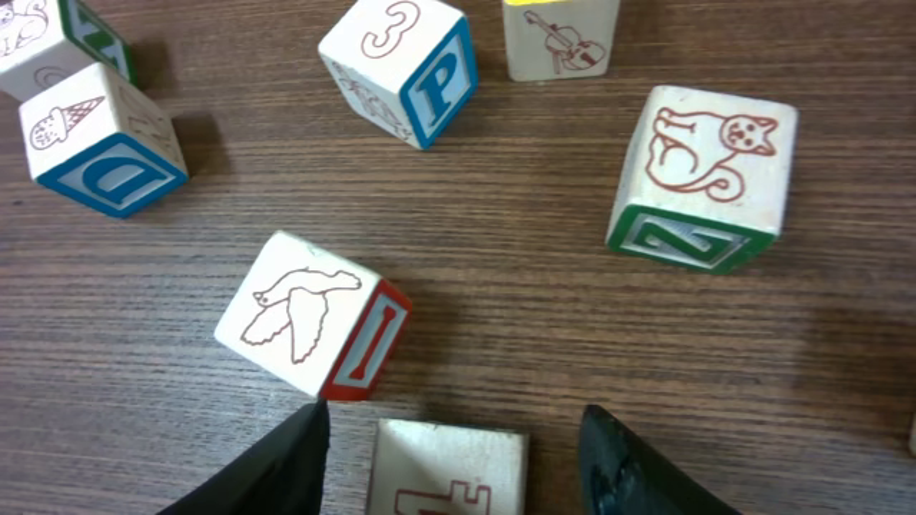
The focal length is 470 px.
Side to side, the width of the bird cube at (x=309, y=315) is about 40 mm.
